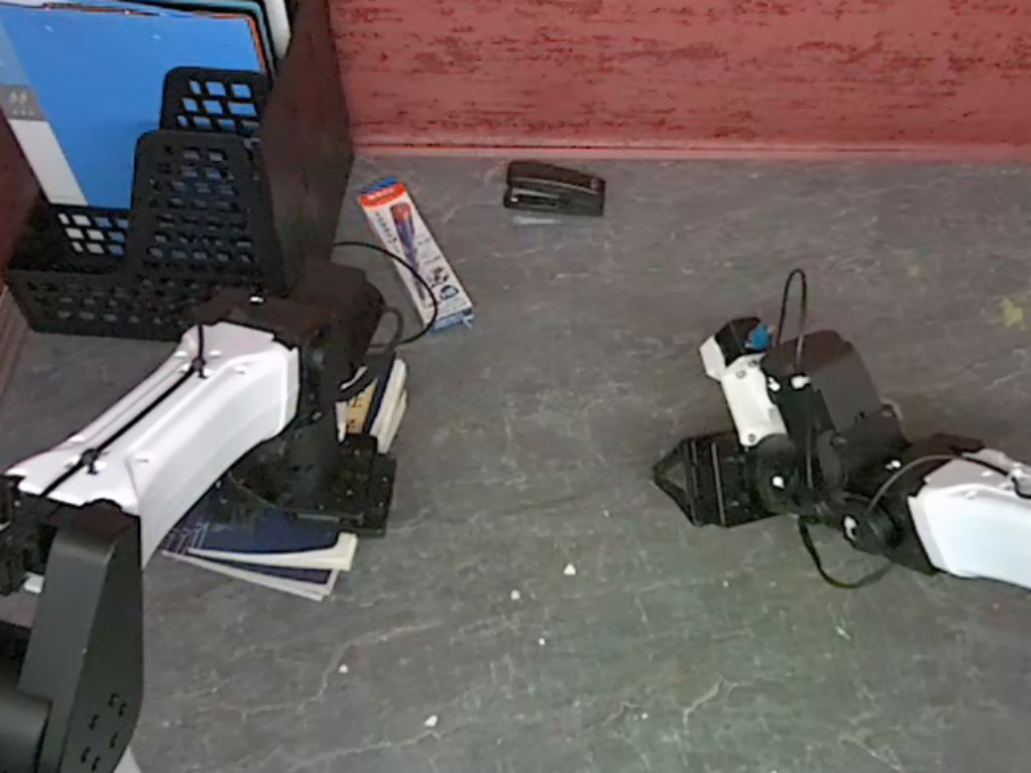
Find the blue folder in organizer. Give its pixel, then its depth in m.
(80, 82), 0.940 m
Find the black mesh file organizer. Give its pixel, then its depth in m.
(248, 173), 0.882 m
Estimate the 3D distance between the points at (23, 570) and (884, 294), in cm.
83.5
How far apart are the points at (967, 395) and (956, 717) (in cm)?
29.6
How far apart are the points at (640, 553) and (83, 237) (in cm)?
60.3
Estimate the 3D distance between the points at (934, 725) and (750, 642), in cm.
14.5
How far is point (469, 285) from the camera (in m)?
1.125
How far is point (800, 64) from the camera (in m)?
1.167
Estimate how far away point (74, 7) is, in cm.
89.1
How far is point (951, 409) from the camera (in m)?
1.044
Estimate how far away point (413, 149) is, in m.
1.268
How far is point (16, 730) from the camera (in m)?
0.468
